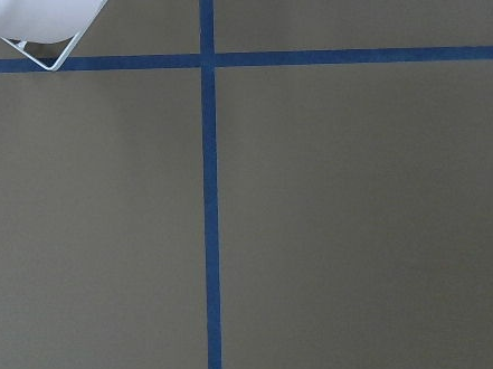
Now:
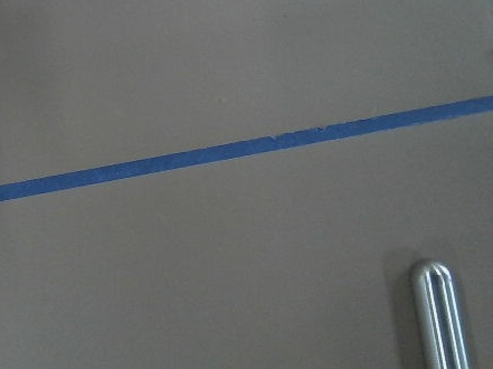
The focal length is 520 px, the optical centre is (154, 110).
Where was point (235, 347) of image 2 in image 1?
[471, 221]
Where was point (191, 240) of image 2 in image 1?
[449, 125]
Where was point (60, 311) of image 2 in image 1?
[325, 166]
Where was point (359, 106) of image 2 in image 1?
out of view
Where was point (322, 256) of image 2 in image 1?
out of view
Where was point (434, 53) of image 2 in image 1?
out of view
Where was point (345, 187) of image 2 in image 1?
out of view
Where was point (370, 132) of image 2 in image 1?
out of view
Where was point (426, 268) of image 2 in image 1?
out of view
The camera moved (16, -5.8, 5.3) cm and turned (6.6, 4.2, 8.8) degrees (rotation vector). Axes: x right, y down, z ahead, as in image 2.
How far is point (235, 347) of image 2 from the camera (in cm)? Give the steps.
Match in image 1: (471, 221)
Lens distortion: small
With the camera's turn undone = (471, 221) rotated by (-6.6, -4.2, -8.8) degrees = (446, 232)
Shift in x = 446 - 235 = 211 px
Pixels from centre = 446 - 154 = 292 px
Depth = (focal length * move right - pixels from centre * move ahead) / shift = (520 * 16 - 292 * 5.3) / 211 = (8320 - 1547.6) / 211 = 6772.4 / 211 = 32.1 cm
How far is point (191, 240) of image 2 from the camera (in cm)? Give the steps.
Match in image 1: (449, 125)
Lens distortion: small
With the camera's turn undone = (449, 125) rotated by (-6.6, -4.2, -8.8) degrees = (405, 142)
Shift in x = 405 - 191 = 214 px
Pixels from centre = 405 - 154 = 251 px
Depth = (focal length * move right - pixels from centre * move ahead) / shift = (520 * 16 - 251 * 5.3) / 214 = (8320 - 1330.3) / 214 = 6989.7 / 214 = 32.7 cm
